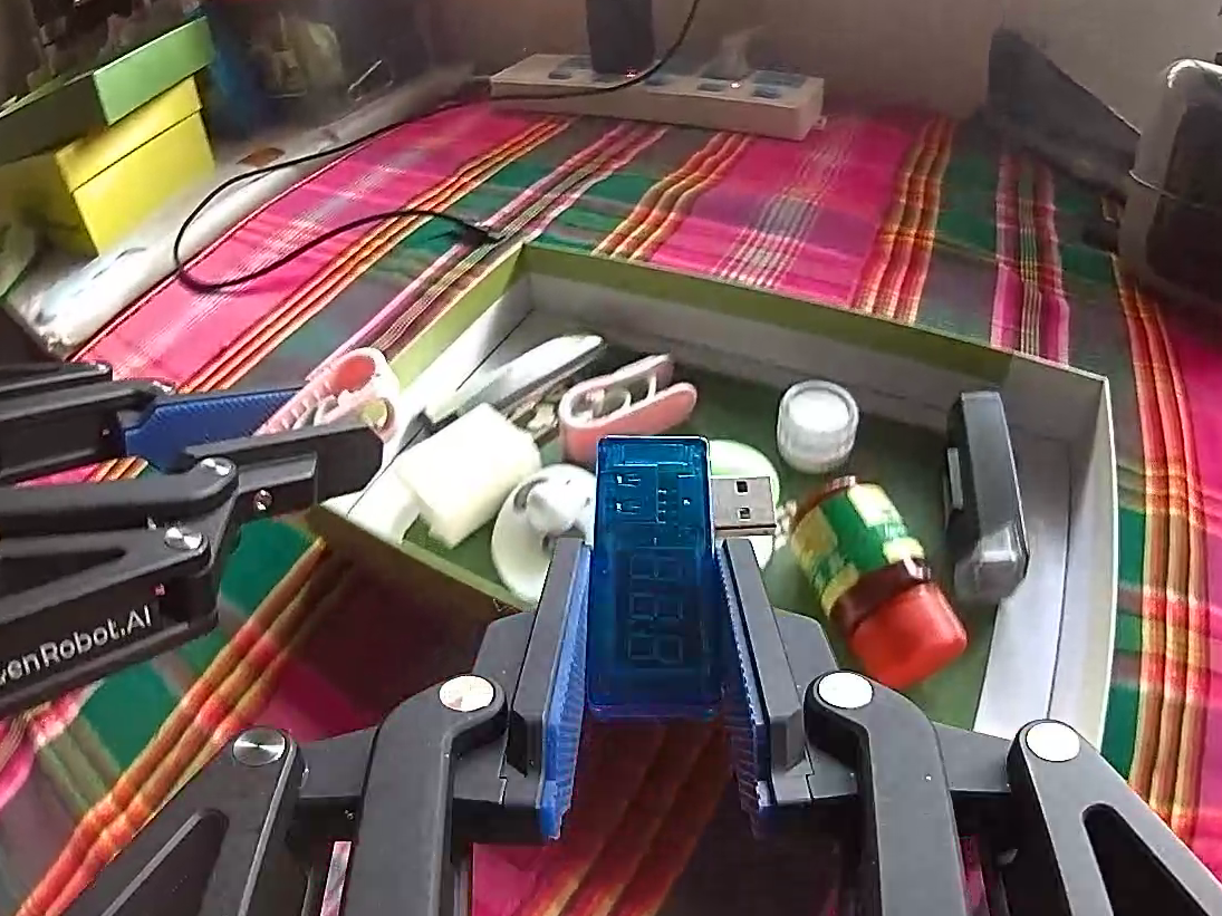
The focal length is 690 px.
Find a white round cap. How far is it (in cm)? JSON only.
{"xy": [819, 417], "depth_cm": 22.2}
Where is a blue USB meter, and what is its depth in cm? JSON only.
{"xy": [652, 578], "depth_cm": 11.8}
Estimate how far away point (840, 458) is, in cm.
22.4
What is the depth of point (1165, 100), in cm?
24.7
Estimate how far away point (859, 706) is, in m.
0.075
